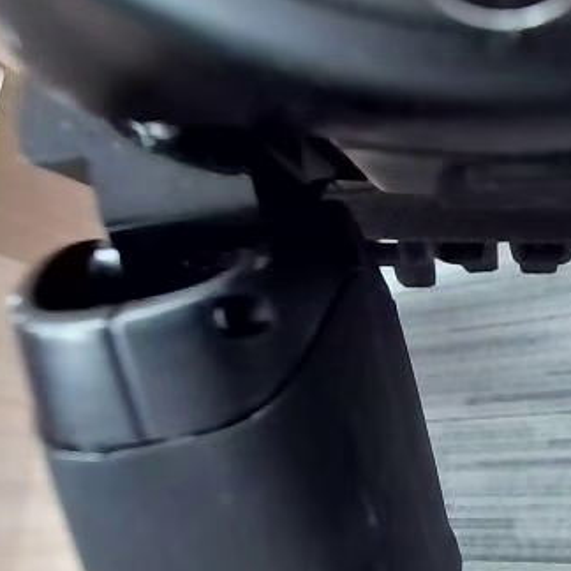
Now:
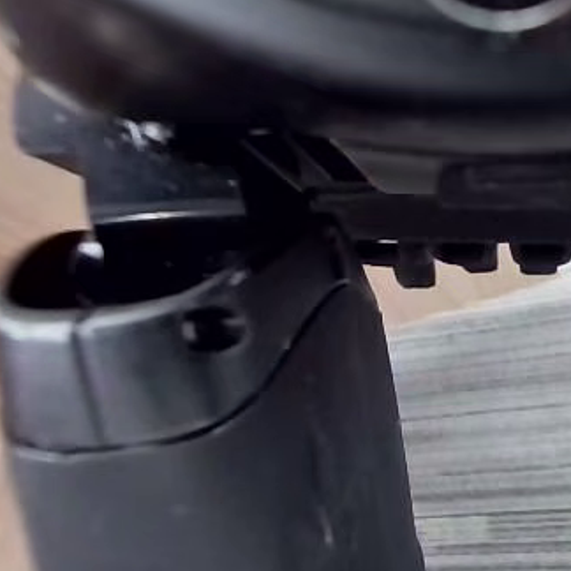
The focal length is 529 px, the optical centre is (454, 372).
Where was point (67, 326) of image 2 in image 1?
moved
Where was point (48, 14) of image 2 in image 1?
on the gripper
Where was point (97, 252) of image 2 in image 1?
on the gripper
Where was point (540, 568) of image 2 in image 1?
out of view
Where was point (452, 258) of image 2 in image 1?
on the gripper
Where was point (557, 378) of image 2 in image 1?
out of view
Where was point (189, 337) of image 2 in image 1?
on the gripper
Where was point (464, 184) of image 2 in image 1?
on the gripper
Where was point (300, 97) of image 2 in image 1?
on the gripper
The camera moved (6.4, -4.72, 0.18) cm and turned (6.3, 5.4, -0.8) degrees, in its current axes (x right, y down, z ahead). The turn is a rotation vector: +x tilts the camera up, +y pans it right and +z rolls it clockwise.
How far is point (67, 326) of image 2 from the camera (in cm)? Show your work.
Match in image 1: it moved, so can't triangulate
Estimated depth: about 4.5 cm
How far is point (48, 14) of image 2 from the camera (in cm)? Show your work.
Match in image 1: it moves with the camera, so can't triangulate
Estimated depth: about 4.1 cm
